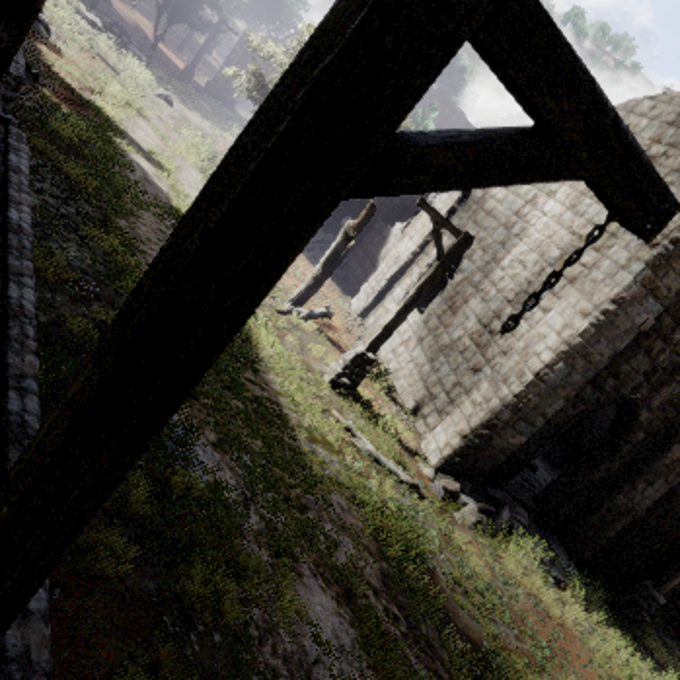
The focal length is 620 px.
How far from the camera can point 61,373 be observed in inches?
308

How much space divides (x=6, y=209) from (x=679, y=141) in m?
14.0

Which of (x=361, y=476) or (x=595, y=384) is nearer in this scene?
(x=361, y=476)

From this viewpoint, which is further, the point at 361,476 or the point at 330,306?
the point at 330,306

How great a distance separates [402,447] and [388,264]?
10.0 m

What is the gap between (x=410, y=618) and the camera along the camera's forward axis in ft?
29.1

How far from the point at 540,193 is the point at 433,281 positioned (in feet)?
20.8

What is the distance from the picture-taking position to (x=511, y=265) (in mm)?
17586

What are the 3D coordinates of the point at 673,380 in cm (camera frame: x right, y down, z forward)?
(846, 106, 1517)

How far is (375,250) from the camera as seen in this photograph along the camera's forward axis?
2581 cm

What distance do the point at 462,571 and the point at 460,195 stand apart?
14.1 meters

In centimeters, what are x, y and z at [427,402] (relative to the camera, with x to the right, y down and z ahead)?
(251, 179, 1725)

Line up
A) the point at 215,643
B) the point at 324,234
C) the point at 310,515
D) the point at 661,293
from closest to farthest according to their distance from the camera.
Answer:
the point at 215,643, the point at 310,515, the point at 661,293, the point at 324,234

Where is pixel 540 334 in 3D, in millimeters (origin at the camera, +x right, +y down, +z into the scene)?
(4808, -104, 14548)

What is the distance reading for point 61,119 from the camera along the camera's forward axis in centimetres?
1807

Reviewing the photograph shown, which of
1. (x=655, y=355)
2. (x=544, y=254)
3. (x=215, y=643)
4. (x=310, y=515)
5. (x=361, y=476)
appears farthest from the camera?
(x=544, y=254)

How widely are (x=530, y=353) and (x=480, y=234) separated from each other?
6.58 metres

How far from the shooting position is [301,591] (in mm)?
7851

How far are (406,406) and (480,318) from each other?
10.8ft

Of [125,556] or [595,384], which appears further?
[595,384]

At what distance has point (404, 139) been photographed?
210 centimetres

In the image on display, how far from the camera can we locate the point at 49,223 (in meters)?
12.3

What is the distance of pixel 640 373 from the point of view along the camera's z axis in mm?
14897
